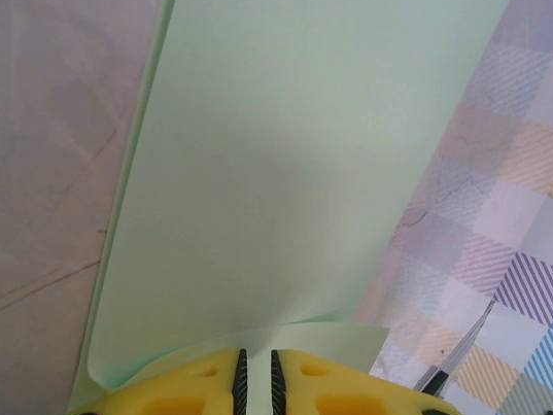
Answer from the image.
How far back from the lens is pixel column 374, row 298?
about 15.7 centimeters
What's the camera's distance to pixel column 267, row 33?
about 6.1 centimeters
distance from camera to pixel column 323, row 351?
about 11.8 centimeters
Does pixel column 349, row 100 appear closer to the camera than pixel column 528, row 93 in this picture? (Y/N)
Y
how far away is pixel column 307, row 230 from the camera in this shot
about 9.4 centimeters
What's the range from the camera to pixel column 317, row 142?
about 8.2 centimeters
